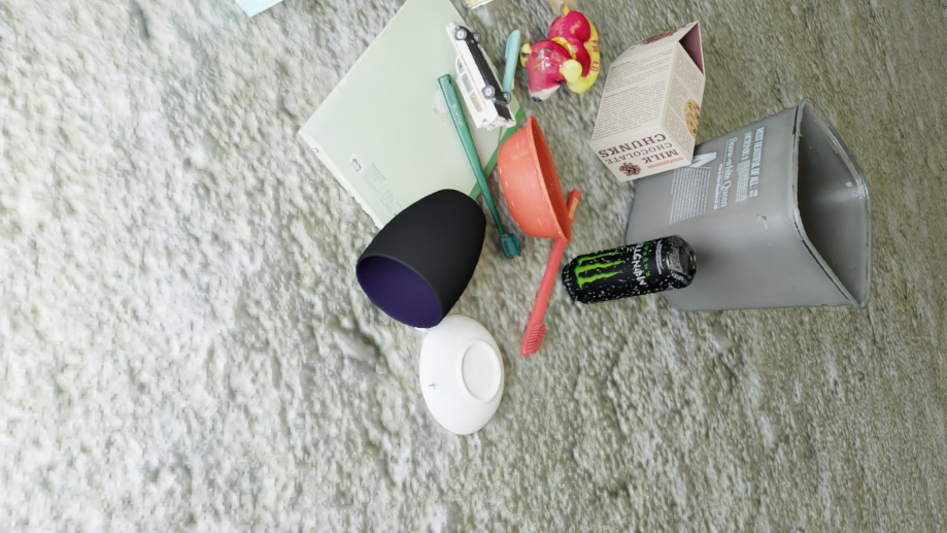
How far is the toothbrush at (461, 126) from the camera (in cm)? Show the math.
Edge pixels: (442, 75), (515, 257)
Actual span across the line of sight ≈ 18.7 cm
Apparent span = √((515 - 442)² + (257 - 75)²) = 196 px
Focal length ≈ 950 px
Distance from the camera = focal length · actual span / apparent span = 950 · 18.7 / 196 = 90.6 cm
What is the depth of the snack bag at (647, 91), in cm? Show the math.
Edge pixels: (662, 33), (638, 179)
Actual span across the line of sight ≈ 17.8 cm
Apparent span = √((662 - 638)² + (179 - 33)²) = 148 px
Distance from the camera = focal length · actual span / apparent span = 950 · 17.8 / 148 = 114.3 cm
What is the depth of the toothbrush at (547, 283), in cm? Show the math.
Edge pixels: (579, 192), (527, 356)
Actual span across the line of sight ≈ 17.7 cm
Apparent span = √((579 - 527)² + (356 - 192)²) = 172 px
Distance from the camera = focal length · actual span / apparent span = 950 · 17.7 / 172 = 97.8 cm
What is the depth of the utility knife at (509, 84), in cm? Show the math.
Edge pixels: (513, 30), (505, 138)
Actual span across the line of sight ≈ 11.0 cm
Apparent span = √((513 - 505)² + (138 - 30)²) = 108 px
Distance from the camera = focal length · actual span / apparent span = 950 · 11.0 / 108 = 96.8 cm
